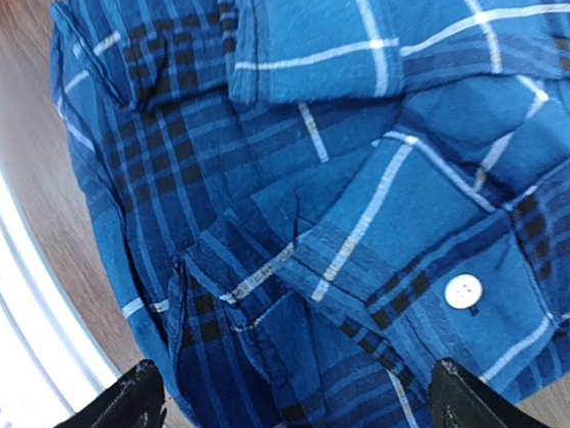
front-most of the spot at <396, 158>, the spot at <19, 189> ... the spot at <396, 158>
front-most of the spot at <25, 388>, the spot at <545, 5> ... the spot at <545, 5>
the spot at <204, 361> z-depth ... 0.103 m
sensor-to-spot at <519, 152> distance ... 0.092 m
Euclidean the spot at <450, 249>–the spot at <519, 152> ... 0.039 m
